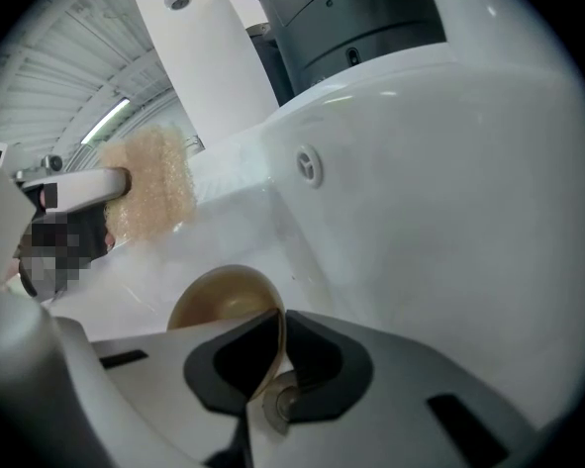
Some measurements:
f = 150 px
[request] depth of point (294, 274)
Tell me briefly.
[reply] Roughly 0.162 meters.
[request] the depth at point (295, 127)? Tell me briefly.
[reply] 0.078 meters.
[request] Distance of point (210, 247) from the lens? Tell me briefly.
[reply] Somewhere near 0.173 meters.
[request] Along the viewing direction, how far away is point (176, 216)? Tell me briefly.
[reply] Roughly 0.100 meters.
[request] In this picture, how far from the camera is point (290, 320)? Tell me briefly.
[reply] 0.092 meters, roughly.
